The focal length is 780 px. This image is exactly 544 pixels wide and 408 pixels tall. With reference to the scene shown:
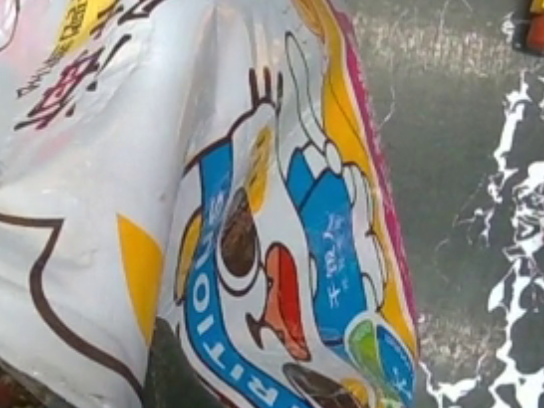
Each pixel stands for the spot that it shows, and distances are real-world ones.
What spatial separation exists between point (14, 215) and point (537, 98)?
0.349 meters

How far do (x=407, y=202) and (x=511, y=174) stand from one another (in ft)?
0.171

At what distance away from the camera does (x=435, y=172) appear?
418mm

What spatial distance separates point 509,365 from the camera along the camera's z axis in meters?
0.429

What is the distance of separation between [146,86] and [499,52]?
314 mm

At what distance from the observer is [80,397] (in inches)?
3.78

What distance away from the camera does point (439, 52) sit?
0.411 m

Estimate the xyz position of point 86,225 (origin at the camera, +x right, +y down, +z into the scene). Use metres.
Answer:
(-0.027, 0.003, 0.111)

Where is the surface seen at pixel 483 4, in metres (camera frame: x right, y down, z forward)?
(0.102, -0.098, 0.408)

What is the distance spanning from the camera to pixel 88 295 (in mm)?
104

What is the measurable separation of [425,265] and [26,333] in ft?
1.133

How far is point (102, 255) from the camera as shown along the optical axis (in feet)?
0.356

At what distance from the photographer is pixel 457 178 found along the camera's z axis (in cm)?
41.8

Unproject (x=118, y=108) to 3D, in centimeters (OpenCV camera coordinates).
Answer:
(-2.5, -1.6, 12.7)

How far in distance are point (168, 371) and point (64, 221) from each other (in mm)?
26

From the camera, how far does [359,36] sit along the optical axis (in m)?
0.410

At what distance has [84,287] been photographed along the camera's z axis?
104 mm

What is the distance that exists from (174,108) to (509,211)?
12.60 inches
